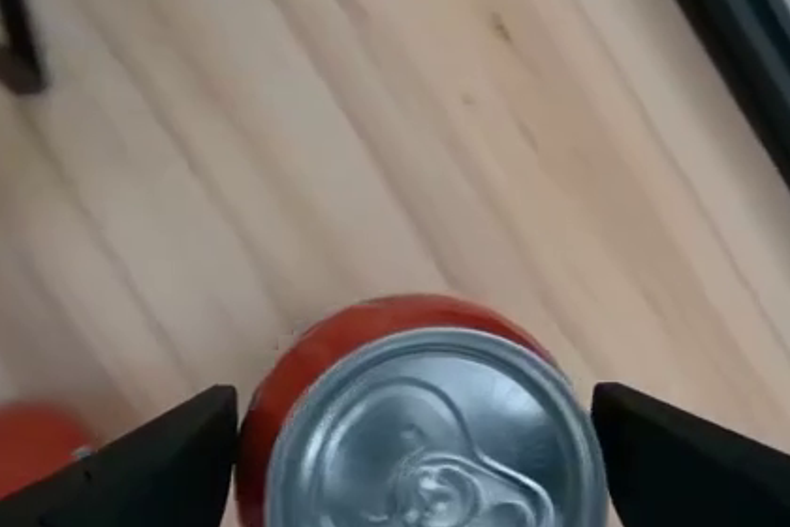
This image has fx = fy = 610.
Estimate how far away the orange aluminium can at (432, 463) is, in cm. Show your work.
Physical span ≈ 5.7 cm
Edge pixels: (237, 463), (600, 463)
Span in the image = 600 − 237 = 363 px
Depth = focal length × physical span ÷ span in the image = 610 × 5.7 ÷ 363 = 9.6 cm
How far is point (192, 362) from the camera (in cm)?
21.1
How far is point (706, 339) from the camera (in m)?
0.230
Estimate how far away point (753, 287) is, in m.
0.232
